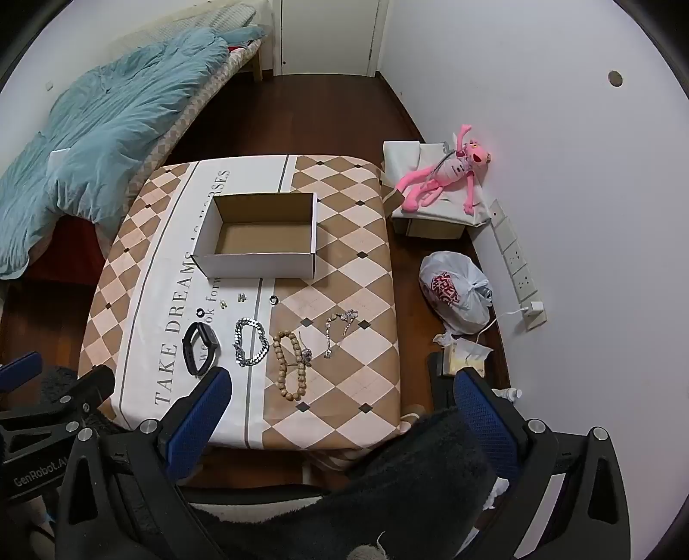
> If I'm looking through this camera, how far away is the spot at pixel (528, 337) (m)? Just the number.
0.646
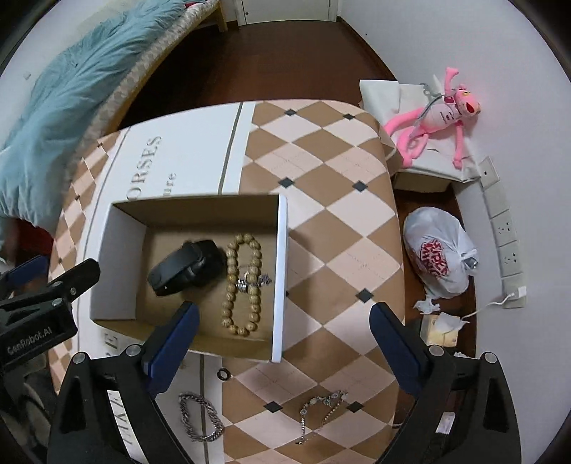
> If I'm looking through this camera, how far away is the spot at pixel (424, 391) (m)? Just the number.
0.045
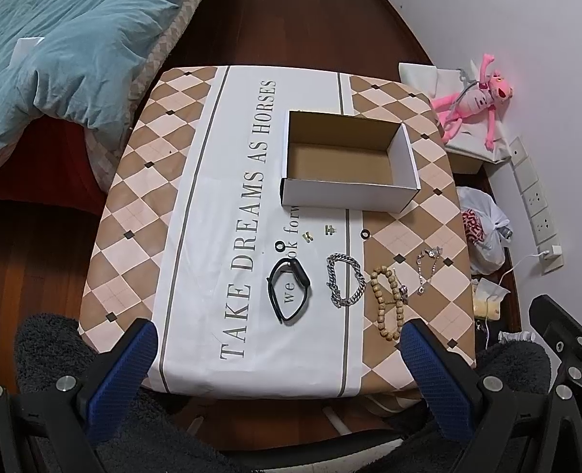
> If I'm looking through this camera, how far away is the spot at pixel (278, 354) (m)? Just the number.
0.335
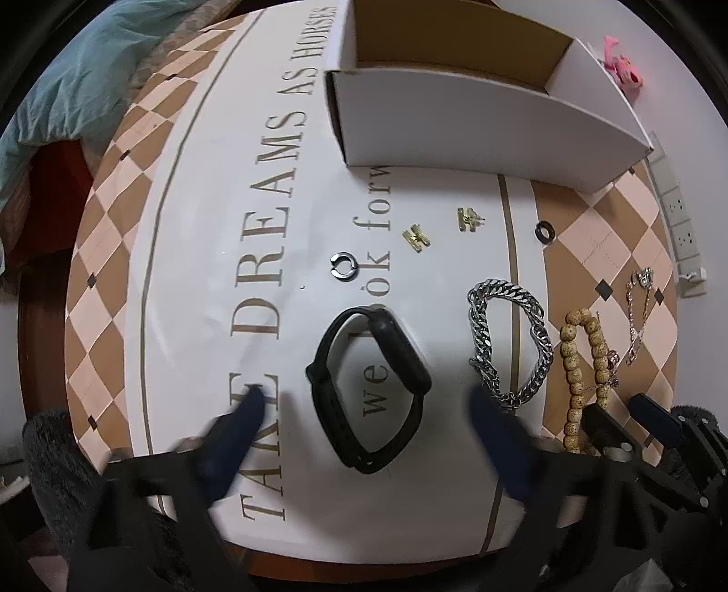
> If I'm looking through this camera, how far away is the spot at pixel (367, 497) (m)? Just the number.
0.118
